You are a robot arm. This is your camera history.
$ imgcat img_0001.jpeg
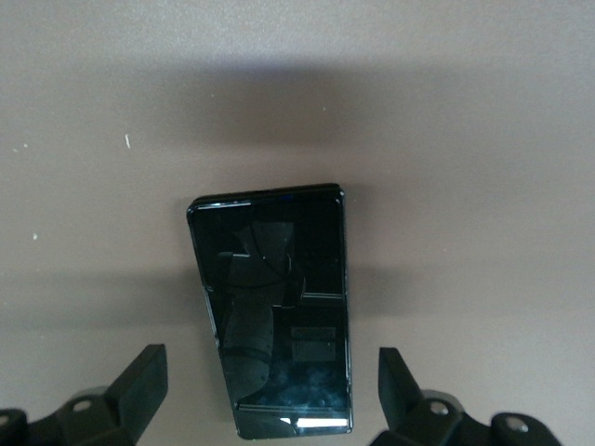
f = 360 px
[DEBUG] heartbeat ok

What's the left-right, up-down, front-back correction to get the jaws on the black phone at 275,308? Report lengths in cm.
left by 0.1 cm, up by 1.5 cm, forward by 2.1 cm
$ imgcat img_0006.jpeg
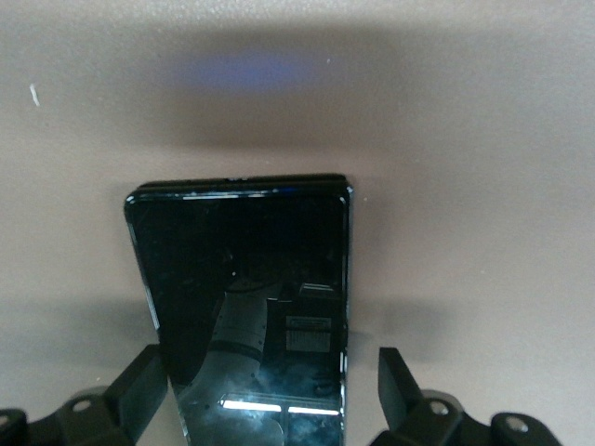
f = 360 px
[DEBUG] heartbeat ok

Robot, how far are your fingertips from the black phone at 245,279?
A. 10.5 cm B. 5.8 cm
B. 5.8 cm
